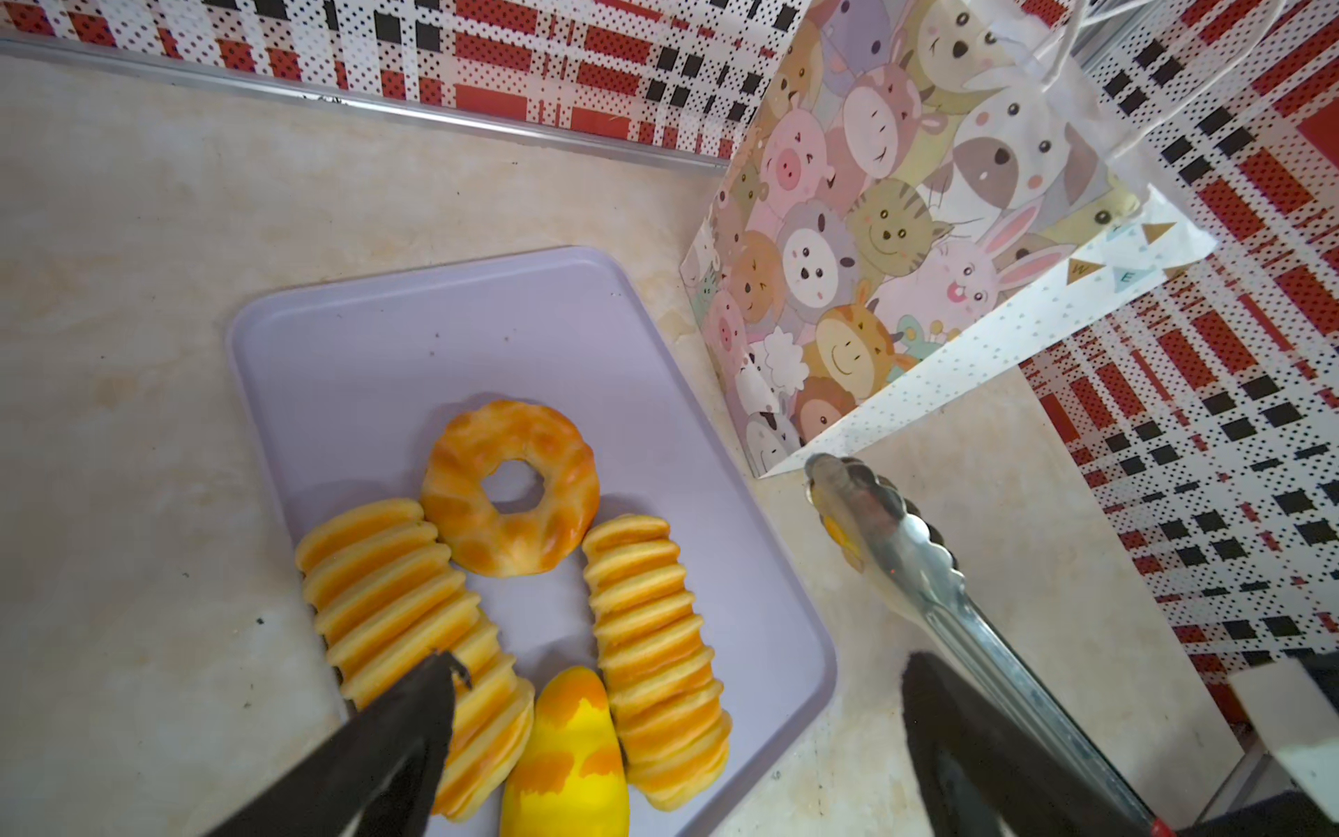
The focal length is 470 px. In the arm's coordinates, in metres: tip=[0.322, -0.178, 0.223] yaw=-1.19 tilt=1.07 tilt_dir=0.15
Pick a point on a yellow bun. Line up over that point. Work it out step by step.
Yellow bun: at (566, 762)
Where the gripper would land: (536, 712)
Error right in the image ≈ 0.016 m
Error up in the image ≈ -0.019 m
Image right, in the arm's axes = (cos(yaw), sin(yaw)) = (cos(-1.19), sin(-1.19)) = (0.372, -0.928)
Image up, in the arm's axes = (-sin(yaw), cos(yaw)) = (0.928, 0.372)
Move = error right · image right + error up · image up = 0.016 · (0.372, -0.928) + (-0.019) · (0.928, 0.372) = (-0.012, -0.022) m
Target = tip + move = (0.322, -0.178) + (-0.012, -0.022) = (0.310, -0.200) m
Distance to move = √((-0.012)² + (-0.022)²) = 0.025 m
Lined up before the move (within 0.02 m)? 0.025 ≥ 0.02, so no
